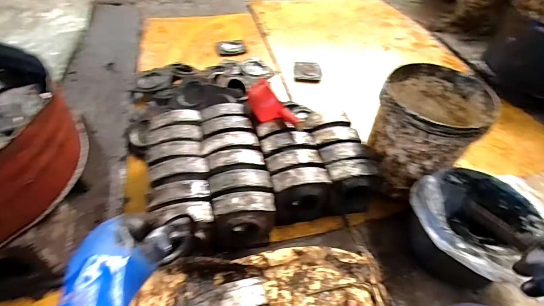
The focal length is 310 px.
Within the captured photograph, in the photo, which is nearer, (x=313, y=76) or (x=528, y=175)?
(x=528, y=175)

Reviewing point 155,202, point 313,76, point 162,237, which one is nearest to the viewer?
point 162,237

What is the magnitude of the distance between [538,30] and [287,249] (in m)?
1.253

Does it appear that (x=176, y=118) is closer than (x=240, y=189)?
No

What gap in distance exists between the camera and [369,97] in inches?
52.07

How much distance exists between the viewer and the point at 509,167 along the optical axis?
3.587 feet

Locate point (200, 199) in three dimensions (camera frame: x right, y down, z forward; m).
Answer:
(-0.180, 0.118, 0.788)

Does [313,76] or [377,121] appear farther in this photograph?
[313,76]

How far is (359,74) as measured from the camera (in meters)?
1.434

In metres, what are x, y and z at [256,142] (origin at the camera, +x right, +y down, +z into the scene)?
(-0.047, -0.031, 0.939)

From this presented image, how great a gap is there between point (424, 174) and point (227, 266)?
1.976ft

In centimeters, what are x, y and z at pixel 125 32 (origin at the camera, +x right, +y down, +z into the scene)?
(-73.0, -59.8, 154.7)

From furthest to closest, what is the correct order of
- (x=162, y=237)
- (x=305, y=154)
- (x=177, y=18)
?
(x=177, y=18) → (x=305, y=154) → (x=162, y=237)

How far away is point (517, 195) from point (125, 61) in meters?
1.542

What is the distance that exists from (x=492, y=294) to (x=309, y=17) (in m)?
1.562

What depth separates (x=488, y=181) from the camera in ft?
2.904

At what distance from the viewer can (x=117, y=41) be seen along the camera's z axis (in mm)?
1496

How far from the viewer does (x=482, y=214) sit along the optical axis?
542 millimetres

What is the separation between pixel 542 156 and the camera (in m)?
1.116

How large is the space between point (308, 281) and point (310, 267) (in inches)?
1.63

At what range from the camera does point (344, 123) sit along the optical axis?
1006 millimetres

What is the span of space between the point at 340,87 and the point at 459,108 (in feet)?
1.752

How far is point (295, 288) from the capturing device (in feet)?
2.652
